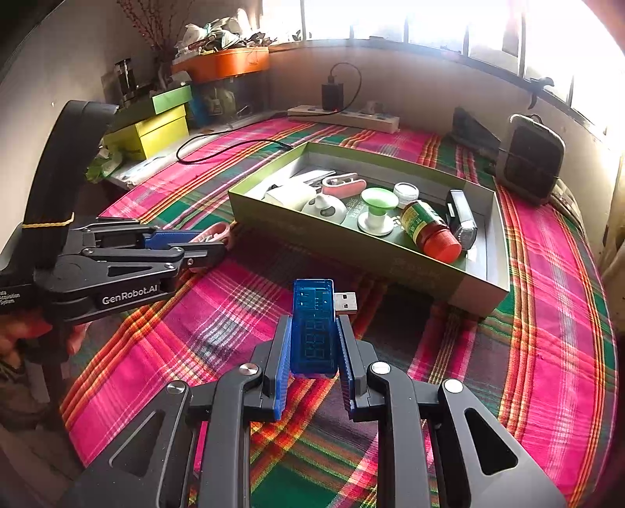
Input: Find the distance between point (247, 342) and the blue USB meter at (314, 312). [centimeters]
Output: Around 5.6 centimeters.
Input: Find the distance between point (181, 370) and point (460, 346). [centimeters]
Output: Around 18.7 centimeters.
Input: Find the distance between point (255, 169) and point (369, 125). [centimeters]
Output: Around 27.9 centimeters.
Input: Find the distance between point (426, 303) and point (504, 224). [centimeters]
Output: Around 18.3 centimeters.
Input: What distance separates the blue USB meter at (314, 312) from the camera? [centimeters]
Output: Around 12.1 centimeters.
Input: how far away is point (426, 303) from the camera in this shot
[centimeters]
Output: Around 15.9 centimeters.
